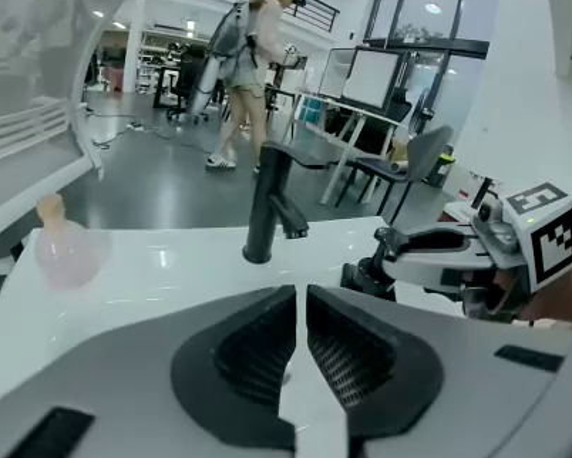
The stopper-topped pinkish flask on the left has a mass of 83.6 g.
[request] Which is closest to the camera between the point seen at (265,208) and the surface at (333,19)?
[reply] The point seen at (265,208).
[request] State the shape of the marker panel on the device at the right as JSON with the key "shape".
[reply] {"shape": "square"}
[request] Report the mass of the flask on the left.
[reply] 83.6 g
[request] Please report the distance between the lens and the surface at (339,356). [cm]
[reply] 9.3 centimetres.
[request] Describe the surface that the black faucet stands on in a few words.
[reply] A glossy white surface
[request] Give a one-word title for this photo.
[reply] Robotics
